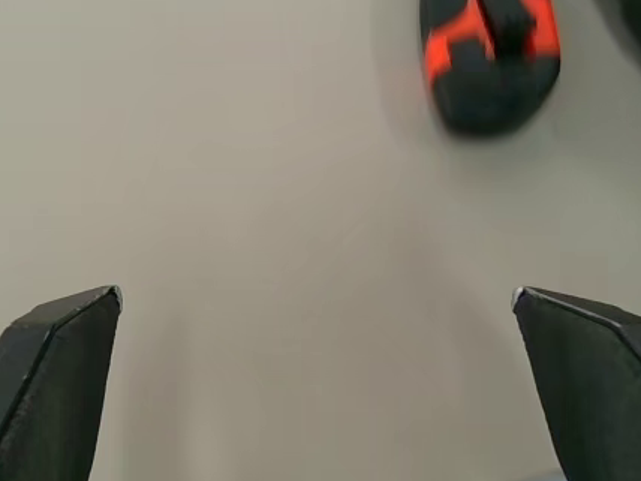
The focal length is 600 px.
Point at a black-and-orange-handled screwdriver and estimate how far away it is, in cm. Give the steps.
Position in the image: (487, 20)
Edges: (421, 28), (554, 12)
Size in the image = √((554 − 421)² + (28 − 12)²) = 134 px
Real size ≈ 3.7 cm
Depth = focal length × real size ÷ size in the image = 600 × 3.7 ÷ 134 = 16.6 cm
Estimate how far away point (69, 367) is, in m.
0.078
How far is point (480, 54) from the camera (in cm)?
16.4
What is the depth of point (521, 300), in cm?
10.5
